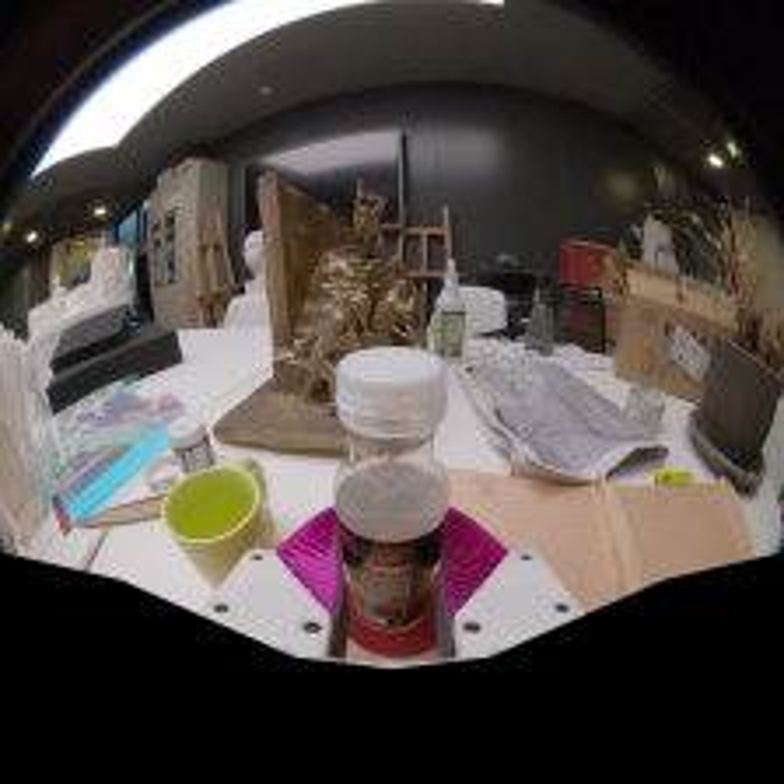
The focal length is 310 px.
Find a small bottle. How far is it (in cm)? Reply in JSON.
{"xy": [390, 488], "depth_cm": 10.5}
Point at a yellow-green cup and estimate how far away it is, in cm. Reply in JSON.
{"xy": [215, 516], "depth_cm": 20.6}
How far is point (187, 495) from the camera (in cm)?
18.3
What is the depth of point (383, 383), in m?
0.09
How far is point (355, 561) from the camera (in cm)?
12.0
